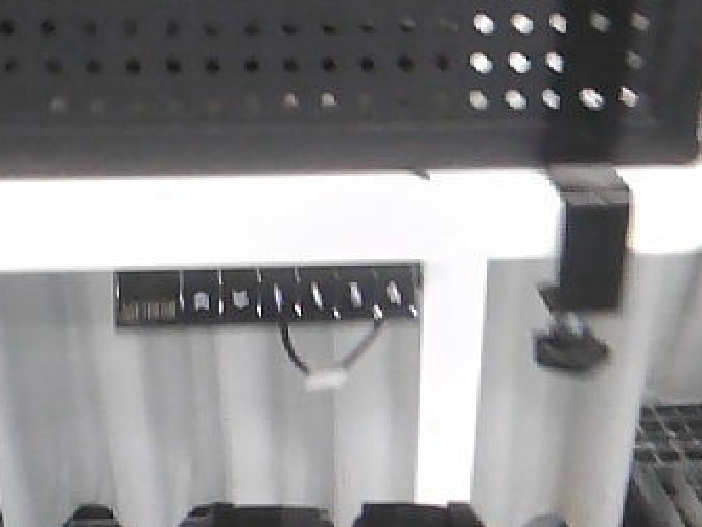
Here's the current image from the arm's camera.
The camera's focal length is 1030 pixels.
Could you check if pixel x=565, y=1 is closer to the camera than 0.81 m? yes
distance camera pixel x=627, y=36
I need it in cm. 44.3 cm from the camera.
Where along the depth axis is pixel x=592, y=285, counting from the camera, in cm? The depth is 45.4 cm.
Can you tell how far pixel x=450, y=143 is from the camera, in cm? About 46.3 cm from the camera.
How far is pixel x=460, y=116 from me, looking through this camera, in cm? Its depth is about 45.8 cm.
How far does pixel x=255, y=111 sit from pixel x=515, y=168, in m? roughly 0.119 m
